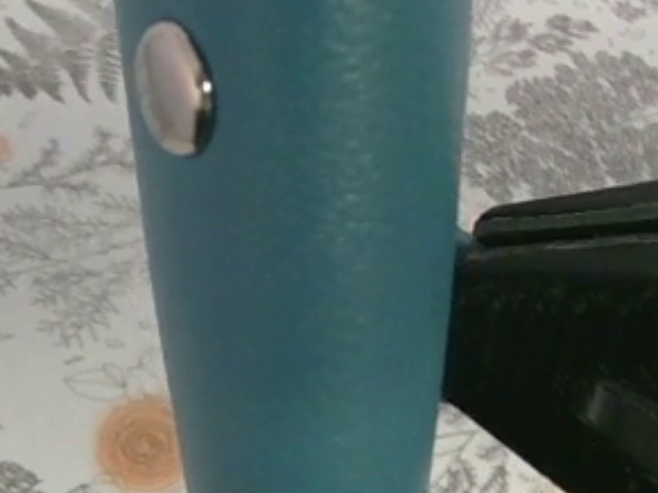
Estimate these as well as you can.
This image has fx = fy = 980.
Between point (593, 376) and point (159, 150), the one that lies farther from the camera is point (593, 376).
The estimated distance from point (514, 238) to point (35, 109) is 41.9 cm.
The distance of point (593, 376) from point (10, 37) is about 46.6 cm.
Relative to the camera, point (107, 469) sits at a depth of 39.8 cm.
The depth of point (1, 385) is 40.5 cm.
